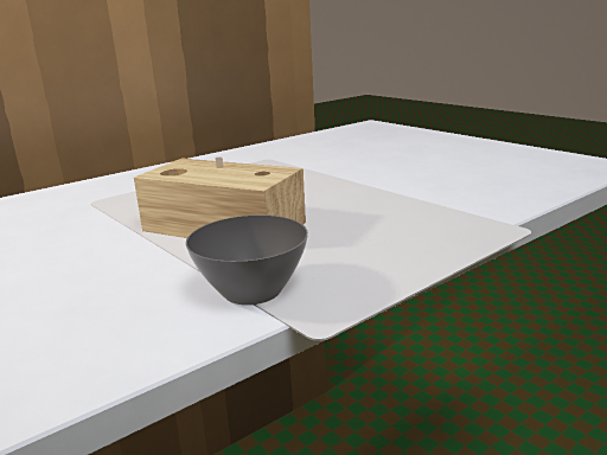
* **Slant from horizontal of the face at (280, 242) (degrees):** 64
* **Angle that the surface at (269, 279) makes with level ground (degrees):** 63
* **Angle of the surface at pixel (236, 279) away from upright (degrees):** 24
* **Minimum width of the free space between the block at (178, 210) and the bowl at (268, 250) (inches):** 1.3
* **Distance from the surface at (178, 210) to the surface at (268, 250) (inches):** 5.2
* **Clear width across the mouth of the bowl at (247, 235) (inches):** 3.6
